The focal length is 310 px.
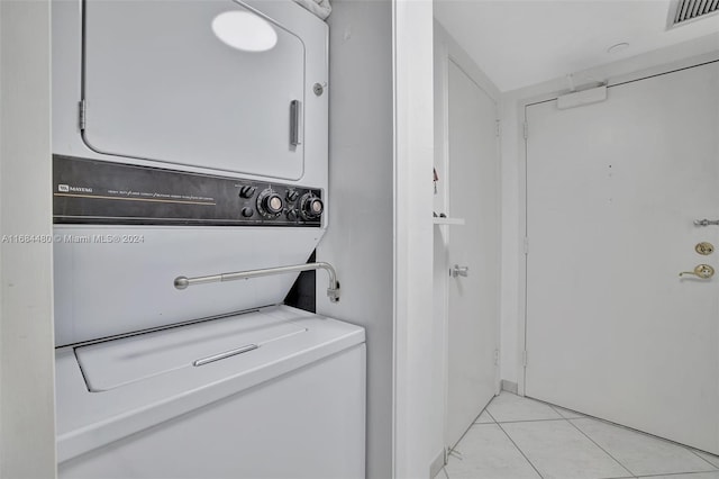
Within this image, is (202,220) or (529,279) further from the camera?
(529,279)

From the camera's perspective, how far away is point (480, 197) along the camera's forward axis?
7.63 feet

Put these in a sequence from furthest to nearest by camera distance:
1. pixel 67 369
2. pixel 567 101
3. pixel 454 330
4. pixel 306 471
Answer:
1. pixel 567 101
2. pixel 454 330
3. pixel 306 471
4. pixel 67 369

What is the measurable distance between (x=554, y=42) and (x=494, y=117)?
2.16 feet

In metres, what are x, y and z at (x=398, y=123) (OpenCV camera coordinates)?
(0.13, -0.39, 1.02)

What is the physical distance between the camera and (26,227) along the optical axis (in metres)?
0.38

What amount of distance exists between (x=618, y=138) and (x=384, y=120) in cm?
211

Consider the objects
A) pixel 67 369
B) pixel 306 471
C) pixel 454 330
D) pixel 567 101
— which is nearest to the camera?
pixel 67 369

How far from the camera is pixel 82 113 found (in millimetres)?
700

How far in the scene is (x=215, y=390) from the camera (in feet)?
2.26

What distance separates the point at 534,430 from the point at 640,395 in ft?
2.48

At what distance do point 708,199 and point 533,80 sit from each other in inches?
54.7

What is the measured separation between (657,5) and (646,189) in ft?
3.52

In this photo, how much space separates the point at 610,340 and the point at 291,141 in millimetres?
2580

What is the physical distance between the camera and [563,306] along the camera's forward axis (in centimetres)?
241

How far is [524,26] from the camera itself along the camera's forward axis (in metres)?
1.82

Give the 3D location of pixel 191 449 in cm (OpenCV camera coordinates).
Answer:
(-36, 45, 67)

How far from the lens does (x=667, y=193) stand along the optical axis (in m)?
2.02

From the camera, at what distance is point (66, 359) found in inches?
31.1

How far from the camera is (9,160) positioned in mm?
361

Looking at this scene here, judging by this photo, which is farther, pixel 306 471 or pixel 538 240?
pixel 538 240

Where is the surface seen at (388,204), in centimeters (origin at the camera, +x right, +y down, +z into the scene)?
(10, -12, 103)
